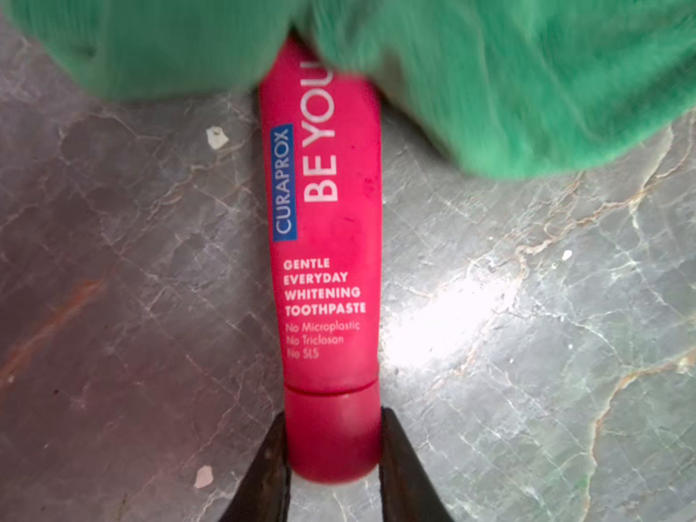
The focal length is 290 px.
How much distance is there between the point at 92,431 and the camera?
0.334 ft

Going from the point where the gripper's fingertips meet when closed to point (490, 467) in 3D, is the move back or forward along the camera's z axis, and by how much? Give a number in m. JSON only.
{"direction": "forward", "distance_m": 0.025}

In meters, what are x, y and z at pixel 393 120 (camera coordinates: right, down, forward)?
(0.016, -0.047, 0.106)

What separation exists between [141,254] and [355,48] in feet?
0.30

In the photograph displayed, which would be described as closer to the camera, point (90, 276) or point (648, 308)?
point (90, 276)

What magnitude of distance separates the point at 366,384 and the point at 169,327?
0.240 ft

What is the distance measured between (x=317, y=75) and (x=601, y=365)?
0.485 feet

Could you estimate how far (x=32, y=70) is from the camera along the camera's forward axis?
0.09m

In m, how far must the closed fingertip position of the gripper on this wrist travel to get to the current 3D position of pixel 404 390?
0.03

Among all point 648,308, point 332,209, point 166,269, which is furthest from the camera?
point 648,308

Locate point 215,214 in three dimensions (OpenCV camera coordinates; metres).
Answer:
(-0.047, -0.015, 0.101)

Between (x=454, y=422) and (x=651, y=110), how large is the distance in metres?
0.13

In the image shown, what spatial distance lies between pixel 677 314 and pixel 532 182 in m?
0.08

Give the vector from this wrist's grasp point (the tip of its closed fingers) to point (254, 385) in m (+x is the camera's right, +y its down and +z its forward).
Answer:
(-0.030, -0.007, 0.012)

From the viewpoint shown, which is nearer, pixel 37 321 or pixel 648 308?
pixel 37 321

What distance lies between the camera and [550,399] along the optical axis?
0.400 ft

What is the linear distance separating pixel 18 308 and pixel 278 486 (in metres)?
0.11

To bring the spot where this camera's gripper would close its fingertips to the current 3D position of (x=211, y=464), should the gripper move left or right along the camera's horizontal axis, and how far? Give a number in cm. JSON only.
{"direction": "left", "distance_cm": 4.7}

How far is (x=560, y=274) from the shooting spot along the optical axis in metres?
0.12

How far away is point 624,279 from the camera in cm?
12.2

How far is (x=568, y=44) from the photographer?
0.322 feet

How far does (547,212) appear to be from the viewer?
0.380 feet

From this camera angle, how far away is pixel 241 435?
108 millimetres

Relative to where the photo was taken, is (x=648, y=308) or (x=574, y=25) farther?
(x=648, y=308)

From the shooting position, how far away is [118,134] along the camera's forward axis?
3.77 inches

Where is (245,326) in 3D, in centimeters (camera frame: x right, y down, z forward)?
(-3.8, 2.2, 10.5)

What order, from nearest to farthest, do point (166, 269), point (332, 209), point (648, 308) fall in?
point (332, 209) < point (166, 269) < point (648, 308)
